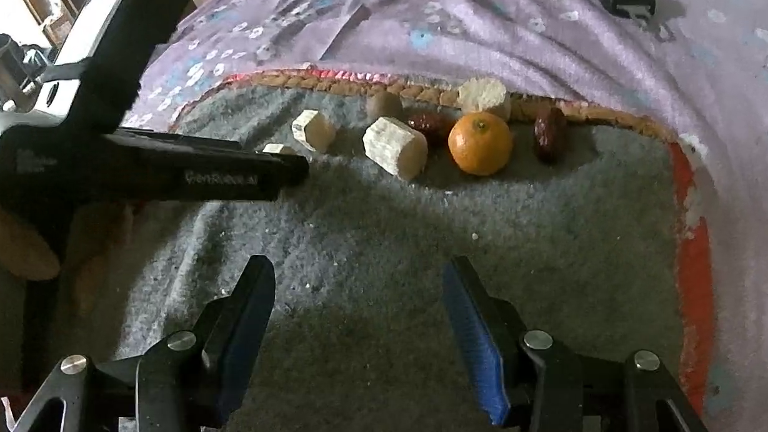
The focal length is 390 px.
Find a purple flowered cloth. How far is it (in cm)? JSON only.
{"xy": [513, 10], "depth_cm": 30.1}
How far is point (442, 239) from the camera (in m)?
0.180
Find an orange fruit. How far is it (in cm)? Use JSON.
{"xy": [479, 139], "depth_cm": 18.2}
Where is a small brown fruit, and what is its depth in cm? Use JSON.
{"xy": [552, 125], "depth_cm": 18.0}
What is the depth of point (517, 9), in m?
0.301
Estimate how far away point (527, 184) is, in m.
0.182
